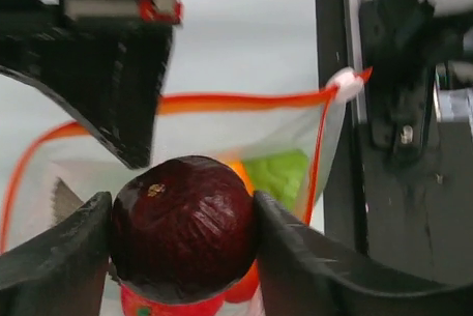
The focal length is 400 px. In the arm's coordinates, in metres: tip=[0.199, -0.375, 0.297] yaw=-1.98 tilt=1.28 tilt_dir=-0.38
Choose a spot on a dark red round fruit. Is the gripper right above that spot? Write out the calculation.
Dark red round fruit: at (183, 219)
Going straight down, the gripper lands at: (180, 198)
Gap right in the picture ≈ 0.004 m
Gap up in the picture ≈ -0.015 m
Picture right, in the arm's axes = (cos(yaw), sin(yaw)) = (cos(-1.98), sin(-1.98)) = (-0.398, -0.917)
Picture up, in the arm's axes = (-sin(yaw), cos(yaw)) = (0.917, -0.398)
Move = gap right × picture right + gap up × picture up = 0.004 × (-0.398, -0.917) + (-0.015) × (0.917, -0.398) = (-0.015, 0.002) m
Target = tip + move = (0.199, -0.375) + (-0.015, 0.002) = (0.184, -0.373) m
Distance to move = √((-0.015)² + 0.002²) = 0.015 m
Lined up (within 0.02 m)? 0.015 < 0.02, so yes
